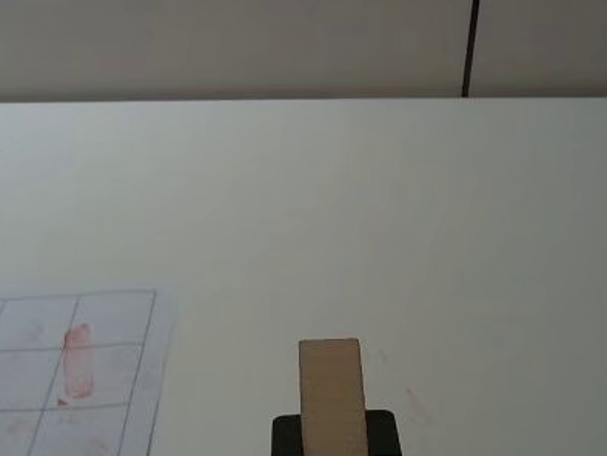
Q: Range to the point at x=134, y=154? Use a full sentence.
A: The point at x=134, y=154 appears at a camera distance of 0.382m.
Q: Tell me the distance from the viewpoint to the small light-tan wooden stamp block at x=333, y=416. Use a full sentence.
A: Relative to the camera, the small light-tan wooden stamp block at x=333, y=416 sits at a depth of 0.162m.
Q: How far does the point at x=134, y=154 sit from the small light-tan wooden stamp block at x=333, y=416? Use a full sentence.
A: From the small light-tan wooden stamp block at x=333, y=416 to the point at x=134, y=154 it is 0.266m.
